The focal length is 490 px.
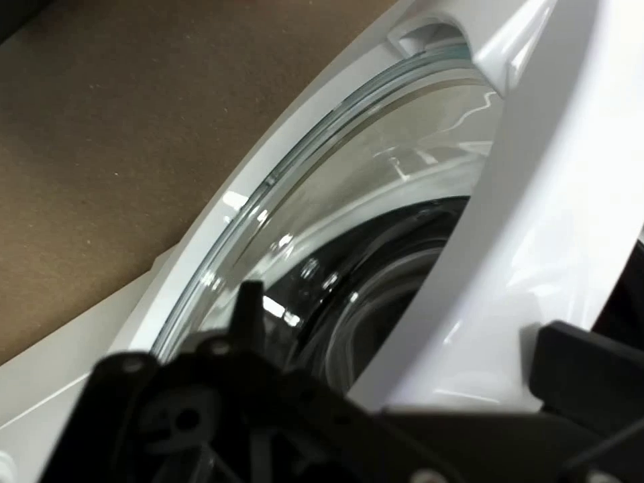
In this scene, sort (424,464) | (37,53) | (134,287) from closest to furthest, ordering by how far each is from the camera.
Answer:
(424,464) → (37,53) → (134,287)

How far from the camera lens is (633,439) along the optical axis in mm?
81

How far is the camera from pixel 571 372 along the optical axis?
0.136 metres

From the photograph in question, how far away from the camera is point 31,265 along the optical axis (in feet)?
2.922

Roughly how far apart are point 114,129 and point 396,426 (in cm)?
82.0

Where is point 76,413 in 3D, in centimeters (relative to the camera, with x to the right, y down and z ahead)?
(-4.6, 3.2, 9.1)

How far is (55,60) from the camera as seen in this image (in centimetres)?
74.2

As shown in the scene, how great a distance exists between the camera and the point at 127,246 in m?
0.890

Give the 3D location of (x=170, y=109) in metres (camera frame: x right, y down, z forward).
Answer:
(-0.246, -0.215, 0.788)

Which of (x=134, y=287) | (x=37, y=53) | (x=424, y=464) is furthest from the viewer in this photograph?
(x=134, y=287)

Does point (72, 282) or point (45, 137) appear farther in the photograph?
point (72, 282)

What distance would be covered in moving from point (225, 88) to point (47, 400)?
0.535 m

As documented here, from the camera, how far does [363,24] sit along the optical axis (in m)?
0.760

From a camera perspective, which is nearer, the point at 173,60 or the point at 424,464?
the point at 424,464

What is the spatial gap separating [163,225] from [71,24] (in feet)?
1.133

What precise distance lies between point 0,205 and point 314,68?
59.1 cm

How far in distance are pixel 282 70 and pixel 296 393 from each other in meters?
0.752

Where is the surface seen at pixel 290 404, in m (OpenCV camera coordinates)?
(-0.006, 0.029, 0.088)

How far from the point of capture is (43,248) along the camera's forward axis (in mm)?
878

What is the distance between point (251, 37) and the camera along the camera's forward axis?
75.3 centimetres

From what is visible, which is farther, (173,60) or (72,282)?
(72,282)

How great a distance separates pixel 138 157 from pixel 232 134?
16.4 cm

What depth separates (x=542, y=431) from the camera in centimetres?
9.2
